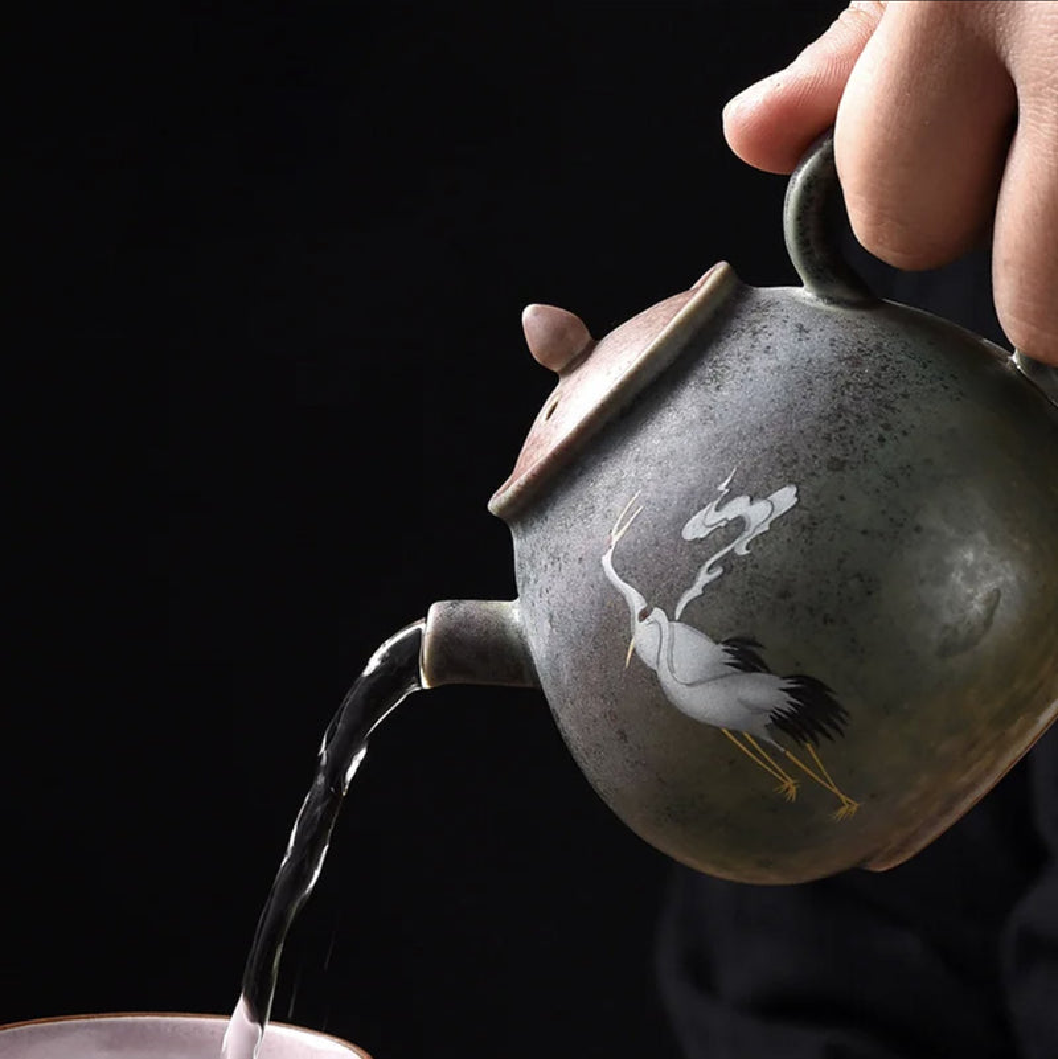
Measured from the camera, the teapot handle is 34.2 cm away.
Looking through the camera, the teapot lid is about 33.9 cm away.
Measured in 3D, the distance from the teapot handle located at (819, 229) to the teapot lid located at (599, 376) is 3.5 cm.
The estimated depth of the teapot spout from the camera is 35.1 cm.
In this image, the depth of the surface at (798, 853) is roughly 33.6 cm.
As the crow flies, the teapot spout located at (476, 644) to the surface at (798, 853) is 5.2 cm.
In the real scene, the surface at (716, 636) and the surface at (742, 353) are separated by 3.8 cm, point to point.
